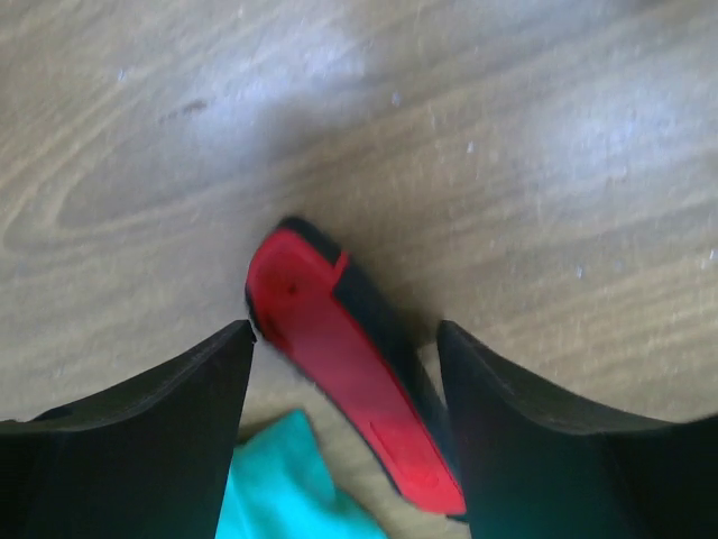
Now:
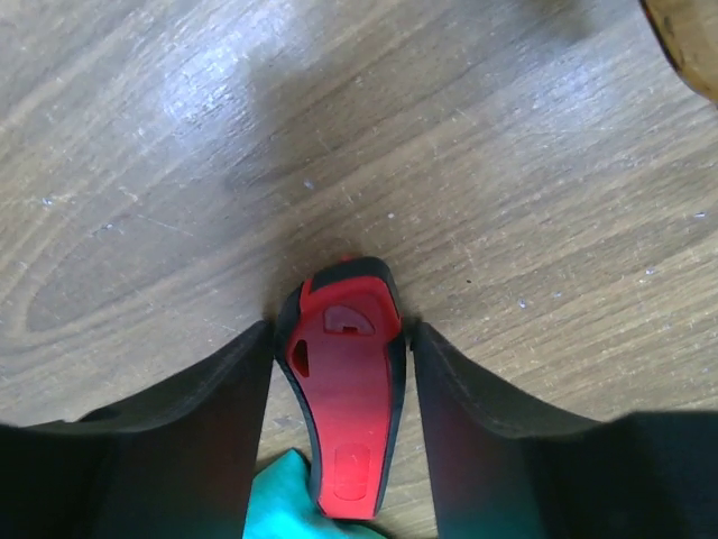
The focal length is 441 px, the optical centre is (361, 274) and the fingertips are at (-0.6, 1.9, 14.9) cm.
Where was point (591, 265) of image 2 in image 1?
[657, 238]
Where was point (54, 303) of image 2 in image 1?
[95, 196]
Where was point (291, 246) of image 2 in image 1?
[360, 166]
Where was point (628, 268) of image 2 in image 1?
[694, 247]
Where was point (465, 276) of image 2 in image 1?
[528, 231]
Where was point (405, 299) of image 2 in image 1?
[463, 247]
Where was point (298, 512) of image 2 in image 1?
[302, 481]
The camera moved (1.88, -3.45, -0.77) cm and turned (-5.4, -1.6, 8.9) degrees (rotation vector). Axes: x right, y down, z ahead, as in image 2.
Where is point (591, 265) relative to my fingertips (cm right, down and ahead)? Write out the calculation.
Same point in image 1: (657, 238)
Lens distortion: small
With the camera's turn undone = (657, 238) rotated by (5.4, 1.6, -8.9) degrees = (668, 146)
Parallax in y = 146 − 265 = -119 px
Pixels from centre = 146 − 274 = -128 px
Depth = (focal length × move down − pixels from centre × move ahead) / parallax = (441 × (-3.45) − (-128) × (-0.77)) / (-119) = (-1521.45 − 98.56) / (-119) = -1620.01 / (-119) = 13.6 cm
Right of the camera = (x − centre x) × depth / focal length = (591 − 361) × 13.6 / 441 = 7.1 cm
Down from the camera = (y − centre y) × depth / focal length = (265 − 274) × 13.6 / 441 = -0.3 cm
From the fingertips = (right, down, depth) − fingertips = (7.1, -0.3, 13.6) − (-0.6, 1.9, 14.9) = (7.7, -2.2, -1.3) cm
If I closed now, would that point be between the fingertips? no
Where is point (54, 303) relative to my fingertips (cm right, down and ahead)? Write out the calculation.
Same point in image 1: (95, 196)
Lens distortion: small
With the camera's turn undone = (95, 196) rotated by (5.4, 1.6, -8.9) degrees = (95, 196)
Parallax in y = 196 − 303 = -107 px
Pixels from centre = 196 − 274 = -78 px
Depth = (focal length × move down − pixels from centre × move ahead) / parallax = (441 × (-3.45) − (-78) × (-0.77)) / (-107) = (-1521.45 − 60.06) / (-107) = -1581.51 / (-107) = 14.8 cm
Right of the camera ≈ -10.5 cm
Down from the camera ≈ 1.0 cm
From the fingertips = (right, down, depth) − fingertips = (-10.5, 1.0, 14.8) − (-0.6, 1.9, 14.9) = (-9.9, -0.9, -0.1) cm
If I closed now, would that point be between the fingertips? no
